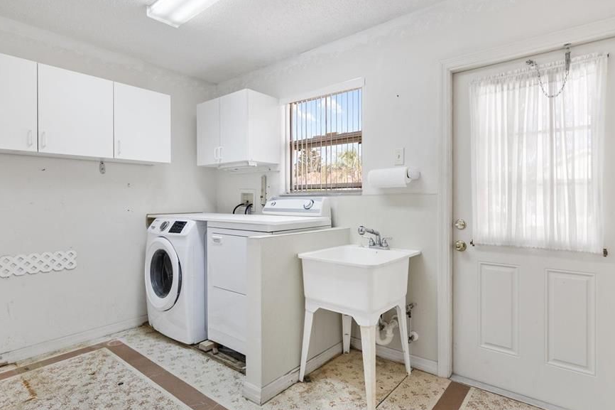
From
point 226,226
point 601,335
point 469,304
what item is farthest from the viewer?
point 226,226

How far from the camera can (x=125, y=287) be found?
318cm

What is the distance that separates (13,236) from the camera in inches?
102

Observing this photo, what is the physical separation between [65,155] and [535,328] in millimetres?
3438

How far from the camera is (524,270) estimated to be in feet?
6.44

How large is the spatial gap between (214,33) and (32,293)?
243 centimetres

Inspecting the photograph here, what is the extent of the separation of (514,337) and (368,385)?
0.93 meters

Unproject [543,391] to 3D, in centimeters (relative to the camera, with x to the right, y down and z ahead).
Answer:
(135, 106, 189)

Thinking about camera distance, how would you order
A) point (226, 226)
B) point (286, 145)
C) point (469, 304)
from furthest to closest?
point (286, 145) > point (226, 226) > point (469, 304)

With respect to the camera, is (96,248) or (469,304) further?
(96,248)

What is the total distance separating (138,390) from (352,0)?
111 inches

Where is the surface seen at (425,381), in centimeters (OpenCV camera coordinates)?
(76, 113, 216)

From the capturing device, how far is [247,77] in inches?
139

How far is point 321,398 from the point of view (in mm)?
2006

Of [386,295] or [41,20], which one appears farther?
[41,20]

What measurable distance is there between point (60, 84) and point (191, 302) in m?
1.87

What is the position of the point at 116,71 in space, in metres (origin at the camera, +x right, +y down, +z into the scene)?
(-1.68, -1.18, 3.09)

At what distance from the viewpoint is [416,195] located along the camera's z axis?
7.64ft

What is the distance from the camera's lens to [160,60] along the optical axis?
3.22 metres

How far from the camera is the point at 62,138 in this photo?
2.56 meters

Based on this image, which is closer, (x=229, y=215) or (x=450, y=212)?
(x=450, y=212)

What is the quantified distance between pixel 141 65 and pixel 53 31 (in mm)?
668

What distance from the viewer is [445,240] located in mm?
2192
